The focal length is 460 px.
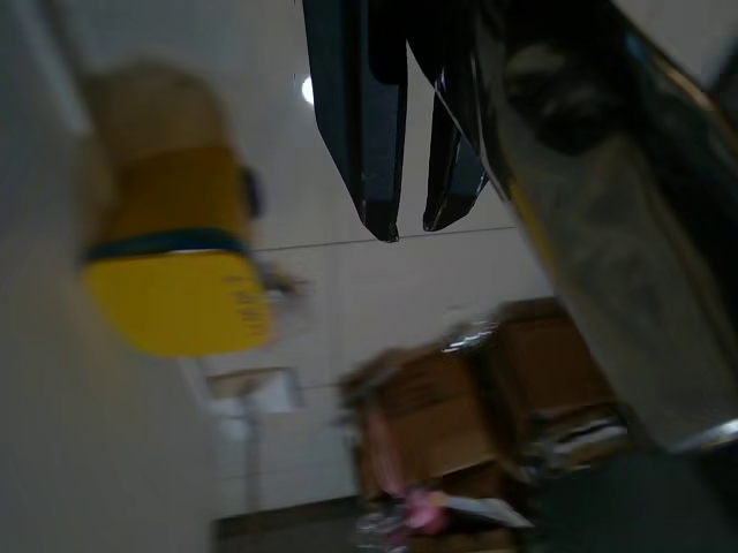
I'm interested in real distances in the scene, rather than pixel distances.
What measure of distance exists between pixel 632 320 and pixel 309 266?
0.90 meters

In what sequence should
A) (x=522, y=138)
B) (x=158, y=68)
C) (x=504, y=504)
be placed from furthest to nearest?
(x=504, y=504) → (x=158, y=68) → (x=522, y=138)

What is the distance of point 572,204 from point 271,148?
77.9 cm

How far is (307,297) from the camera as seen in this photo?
1.02 m

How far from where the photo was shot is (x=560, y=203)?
6.8 cm

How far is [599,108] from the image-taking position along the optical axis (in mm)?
62

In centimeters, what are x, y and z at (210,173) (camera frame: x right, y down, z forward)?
(-25.4, -18.0, 73.6)

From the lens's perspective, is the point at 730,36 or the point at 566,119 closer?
the point at 566,119

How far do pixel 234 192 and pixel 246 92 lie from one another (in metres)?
0.17

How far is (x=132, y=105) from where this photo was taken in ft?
2.43

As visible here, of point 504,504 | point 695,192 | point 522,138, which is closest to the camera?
point 695,192

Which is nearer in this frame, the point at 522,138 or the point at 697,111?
the point at 697,111

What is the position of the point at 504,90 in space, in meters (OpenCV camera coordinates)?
(0.024, -0.034, 0.080)

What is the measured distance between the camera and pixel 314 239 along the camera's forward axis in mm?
901

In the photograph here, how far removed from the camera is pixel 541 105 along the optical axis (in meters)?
0.07

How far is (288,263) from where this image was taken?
936 millimetres

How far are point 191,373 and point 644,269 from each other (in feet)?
3.41

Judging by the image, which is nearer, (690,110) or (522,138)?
(690,110)

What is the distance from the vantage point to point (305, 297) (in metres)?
1.01

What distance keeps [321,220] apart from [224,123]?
239mm

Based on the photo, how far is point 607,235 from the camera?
6.2 cm

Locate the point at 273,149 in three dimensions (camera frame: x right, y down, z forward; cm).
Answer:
(-16.1, -23.4, 78.6)

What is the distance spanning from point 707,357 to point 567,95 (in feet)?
0.14
